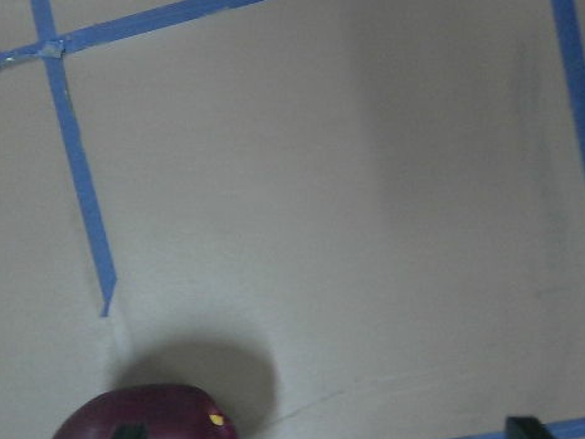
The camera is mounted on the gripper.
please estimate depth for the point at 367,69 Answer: 0.275 m.
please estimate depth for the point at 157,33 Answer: 0.284 m.
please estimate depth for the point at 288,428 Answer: 0.297 m.
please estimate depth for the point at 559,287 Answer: 0.276 m.
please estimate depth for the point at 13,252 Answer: 0.304 m.
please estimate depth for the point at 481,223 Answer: 0.277 m.
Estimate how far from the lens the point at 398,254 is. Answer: 0.282 m.
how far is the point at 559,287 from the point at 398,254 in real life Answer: 0.076 m.
